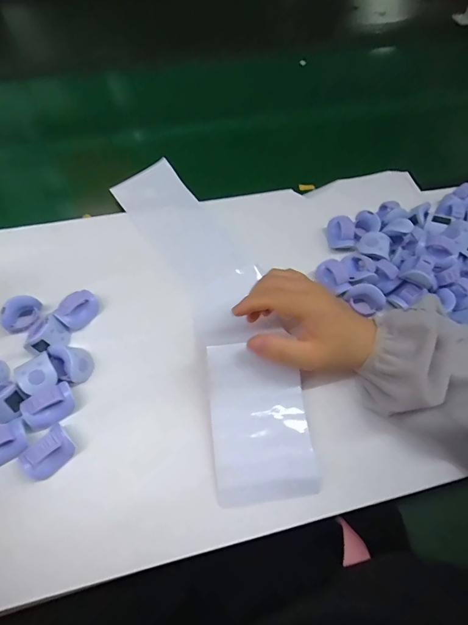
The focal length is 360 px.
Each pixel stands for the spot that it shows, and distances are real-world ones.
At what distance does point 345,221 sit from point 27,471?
40.1 cm

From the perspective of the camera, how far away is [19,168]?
136.5 cm

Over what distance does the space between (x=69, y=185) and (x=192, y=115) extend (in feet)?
1.836

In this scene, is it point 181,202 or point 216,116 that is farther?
point 216,116

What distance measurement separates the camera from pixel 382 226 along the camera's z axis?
0.432 metres

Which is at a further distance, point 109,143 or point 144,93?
point 109,143

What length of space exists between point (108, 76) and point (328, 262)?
1.185 m

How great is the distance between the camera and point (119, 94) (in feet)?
3.987

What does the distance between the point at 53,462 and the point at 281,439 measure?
19.3 centimetres

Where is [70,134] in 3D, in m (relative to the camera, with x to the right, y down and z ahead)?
(-0.600, -0.654, 1.312)

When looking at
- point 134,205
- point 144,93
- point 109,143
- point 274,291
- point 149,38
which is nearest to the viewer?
point 274,291

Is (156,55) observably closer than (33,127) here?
Yes

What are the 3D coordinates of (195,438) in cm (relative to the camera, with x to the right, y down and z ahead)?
(-4.0, 13.4, 37.8)

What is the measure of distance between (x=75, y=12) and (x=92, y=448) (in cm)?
129.3

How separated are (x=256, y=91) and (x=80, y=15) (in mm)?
599

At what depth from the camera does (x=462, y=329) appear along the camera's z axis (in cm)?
32.1

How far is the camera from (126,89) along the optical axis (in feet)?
3.952

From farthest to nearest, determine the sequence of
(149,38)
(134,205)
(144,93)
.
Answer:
(144,93)
(149,38)
(134,205)

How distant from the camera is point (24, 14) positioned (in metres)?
1.077

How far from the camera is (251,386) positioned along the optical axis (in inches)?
12.59

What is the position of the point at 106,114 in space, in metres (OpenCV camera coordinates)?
(-0.452, -0.700, 1.261)

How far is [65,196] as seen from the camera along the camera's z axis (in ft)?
4.729

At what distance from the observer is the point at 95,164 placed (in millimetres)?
1377
